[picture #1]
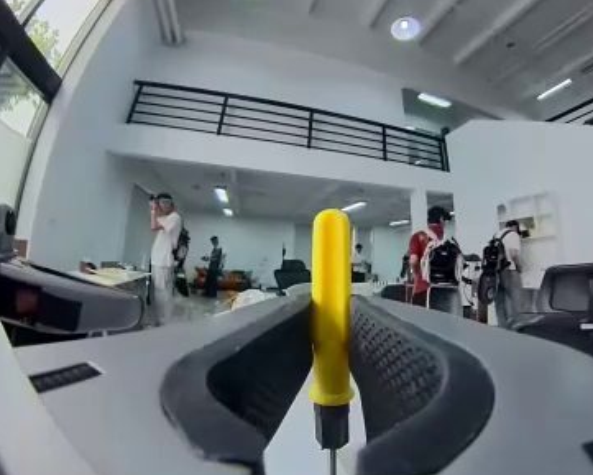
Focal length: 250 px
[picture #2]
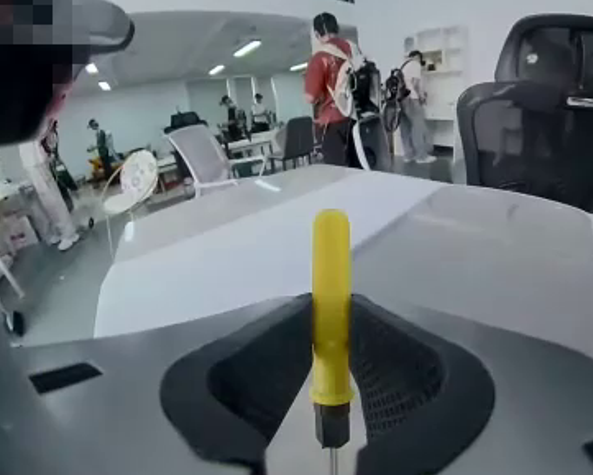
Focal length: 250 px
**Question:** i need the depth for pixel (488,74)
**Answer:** Around 2.13 m

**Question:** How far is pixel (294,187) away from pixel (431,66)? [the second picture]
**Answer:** Around 3.55 m

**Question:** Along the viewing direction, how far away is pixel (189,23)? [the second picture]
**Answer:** Around 2.73 m

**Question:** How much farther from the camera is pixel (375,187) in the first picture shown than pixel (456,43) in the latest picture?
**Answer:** 1.95 m

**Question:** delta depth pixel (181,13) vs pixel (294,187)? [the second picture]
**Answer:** Around 1.58 m

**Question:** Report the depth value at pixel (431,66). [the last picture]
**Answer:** Around 2.66 m

